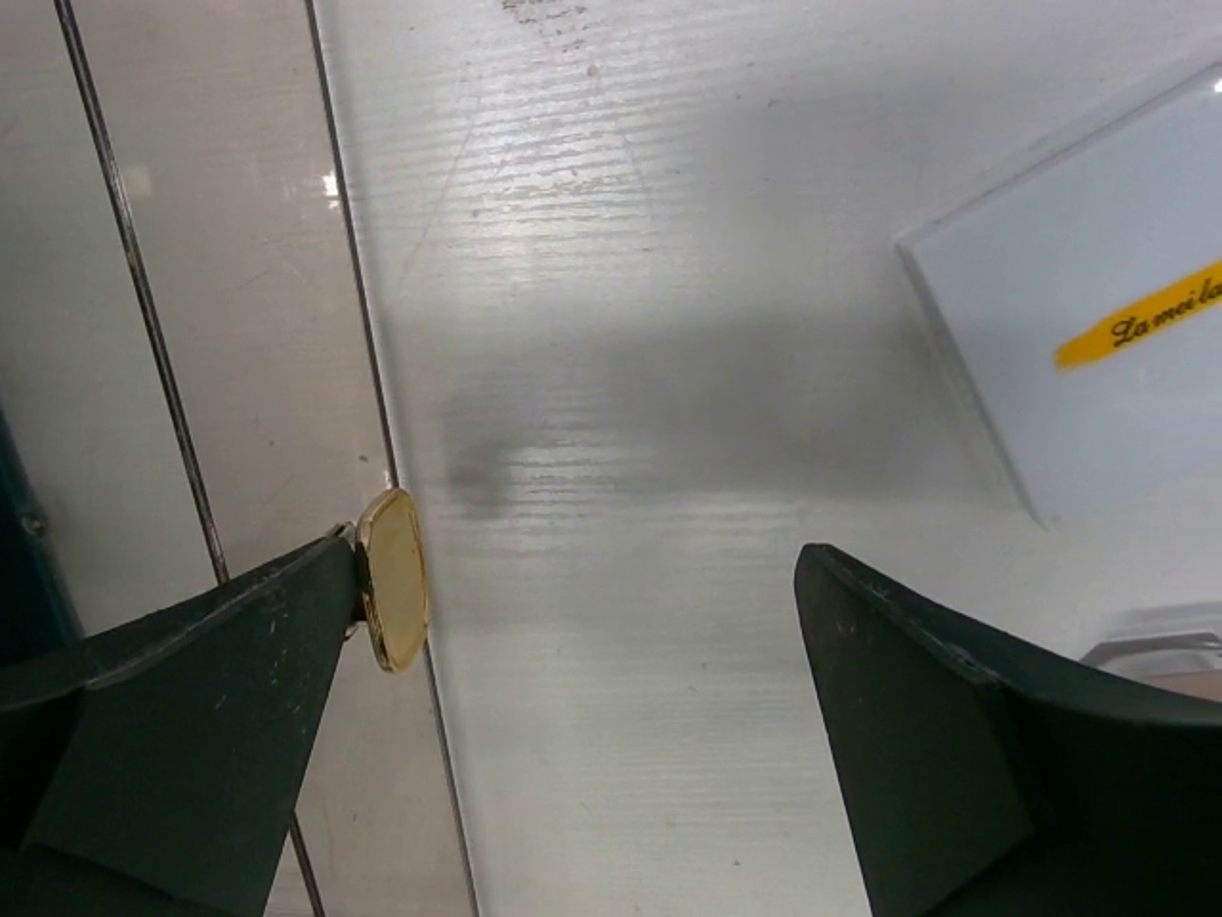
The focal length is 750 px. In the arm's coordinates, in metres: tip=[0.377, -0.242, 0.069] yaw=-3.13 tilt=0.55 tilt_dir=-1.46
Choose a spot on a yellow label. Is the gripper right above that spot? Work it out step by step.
Yellow label: at (1198, 291)
Where the gripper would land: (594, 476)
Offset right in the image ≈ 0.127 m
Offset up in the image ≈ 0.051 m
Image right, in the arm's axes = (cos(yaw), sin(yaw)) = (cos(-3.13), sin(-3.13)) = (-1.000, -0.012)
Image up, in the arm's axes = (-sin(yaw), cos(yaw)) = (0.012, -1.000)
Move = offset right * image right + offset up * image up = 0.127 * (-1.000, -0.012) + 0.051 * (0.012, -1.000) = (-0.126, -0.053) m
Goal = tip + move = (0.377, -0.242) + (-0.126, -0.053) = (0.251, -0.295) m
Length of the move = sqrt((-0.126)^2 + (-0.053)^2) = 0.137 m
Lined up (within 0.02 m)? 0.137 >= 0.02, so no
